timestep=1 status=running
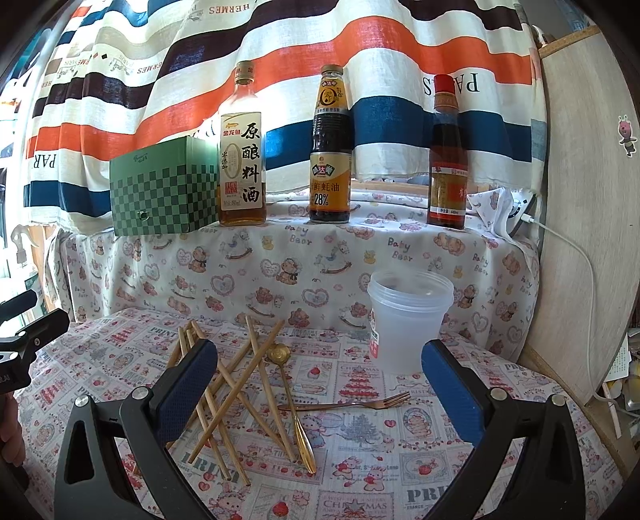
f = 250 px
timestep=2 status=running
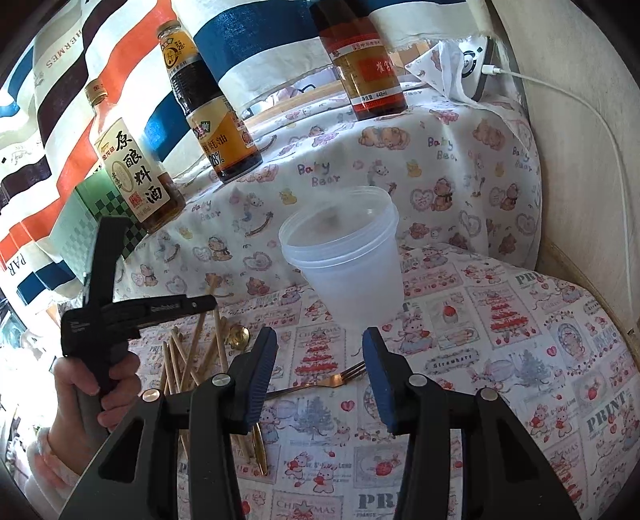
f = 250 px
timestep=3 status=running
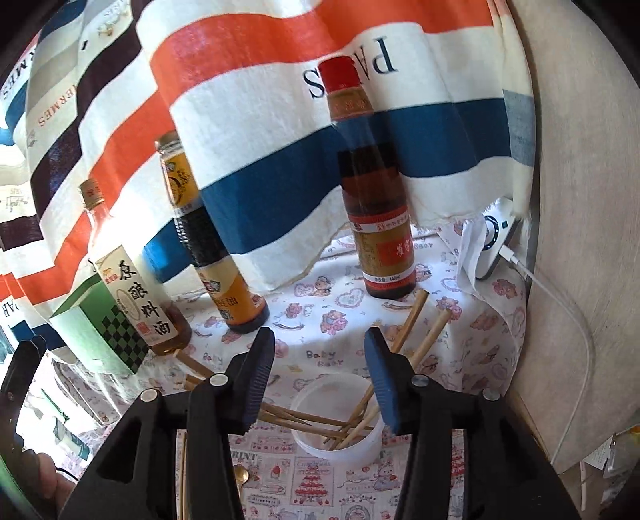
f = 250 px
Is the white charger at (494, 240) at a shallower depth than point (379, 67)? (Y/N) N
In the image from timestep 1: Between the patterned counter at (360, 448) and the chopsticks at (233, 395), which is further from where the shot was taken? chopsticks
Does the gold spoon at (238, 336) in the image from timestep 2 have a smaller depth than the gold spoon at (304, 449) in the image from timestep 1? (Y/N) N
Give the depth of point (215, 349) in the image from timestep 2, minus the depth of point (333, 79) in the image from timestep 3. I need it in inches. 4.0
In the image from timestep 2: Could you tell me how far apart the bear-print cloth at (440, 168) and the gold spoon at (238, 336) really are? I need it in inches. 11.4
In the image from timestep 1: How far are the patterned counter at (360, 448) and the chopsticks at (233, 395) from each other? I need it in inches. 4.8
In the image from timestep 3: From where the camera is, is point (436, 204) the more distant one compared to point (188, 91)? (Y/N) Y
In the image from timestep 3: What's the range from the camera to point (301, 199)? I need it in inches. 8.1
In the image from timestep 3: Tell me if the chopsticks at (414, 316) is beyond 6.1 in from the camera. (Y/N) Y
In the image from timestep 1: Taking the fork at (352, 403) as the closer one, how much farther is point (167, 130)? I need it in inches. 5.3
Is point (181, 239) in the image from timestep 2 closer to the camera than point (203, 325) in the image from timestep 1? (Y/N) Y
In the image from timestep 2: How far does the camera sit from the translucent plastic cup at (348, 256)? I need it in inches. 6.3
